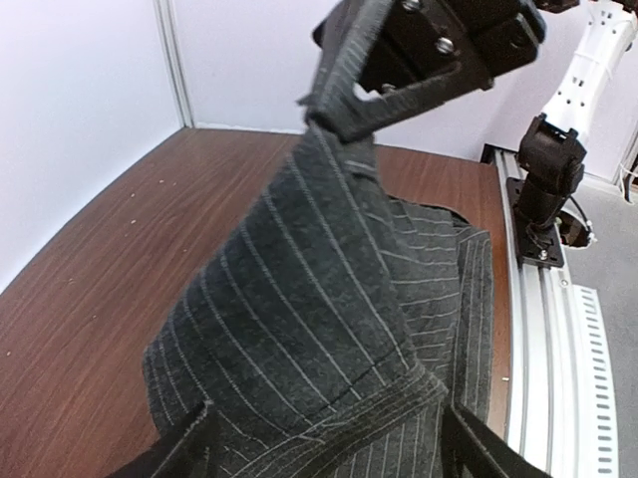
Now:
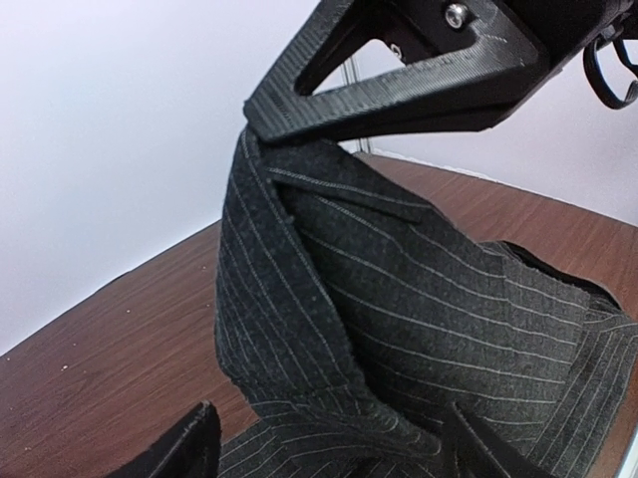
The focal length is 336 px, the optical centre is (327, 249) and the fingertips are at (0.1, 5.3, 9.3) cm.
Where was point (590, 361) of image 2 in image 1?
[460, 266]
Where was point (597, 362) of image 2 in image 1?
[465, 265]
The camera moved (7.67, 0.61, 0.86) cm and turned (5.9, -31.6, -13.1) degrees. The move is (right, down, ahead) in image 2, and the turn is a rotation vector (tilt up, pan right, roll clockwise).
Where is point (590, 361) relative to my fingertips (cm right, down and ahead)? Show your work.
In image 1: (460, 266)
Lens distortion: too large to triangulate
Depth ~ 21.8 cm
Right of the camera ~ 22.8 cm
Down from the camera ~ 9.8 cm
Offset = (right, down, depth) - fingertips = (22.8, 9.8, 21.8) - (0.1, 5.3, 9.3) = (22.7, 4.5, 12.5) cm
Would the fingertips close on that exact spot? no
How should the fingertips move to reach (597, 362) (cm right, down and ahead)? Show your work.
In image 1: (465, 265)
Lens distortion: too large to triangulate
Depth ~ 21.4 cm
Right of the camera ~ 23.4 cm
Down from the camera ~ 9.9 cm
Offset = (right, down, depth) - fingertips = (23.4, 9.9, 21.4) - (0.1, 5.3, 9.3) = (23.3, 4.6, 12.1) cm
Would the fingertips close on that exact spot? no
